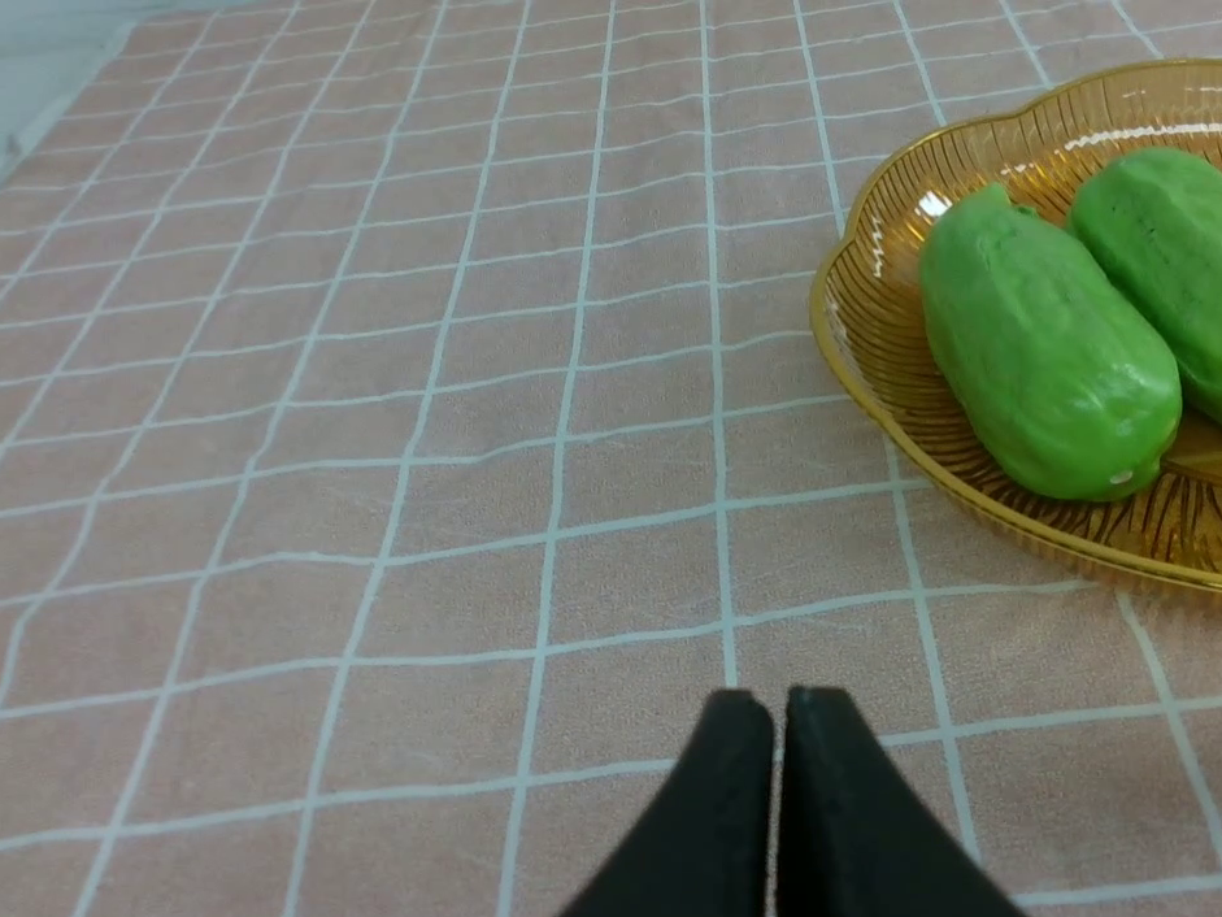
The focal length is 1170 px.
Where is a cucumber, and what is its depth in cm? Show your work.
Pixel: (1052, 359)
Edge pixels: (967, 417), (1115, 288)
Size in the image = sqrt((1115 - 967)^2 + (417 - 288)^2) = 196 px
Actual size ≈ 5.0 cm
Distance = focal length * actual size / size in the image = 1170 * 5.0 / 196 = 29.8 cm
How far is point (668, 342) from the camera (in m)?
0.389
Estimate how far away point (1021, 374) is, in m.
0.293
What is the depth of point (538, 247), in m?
0.444
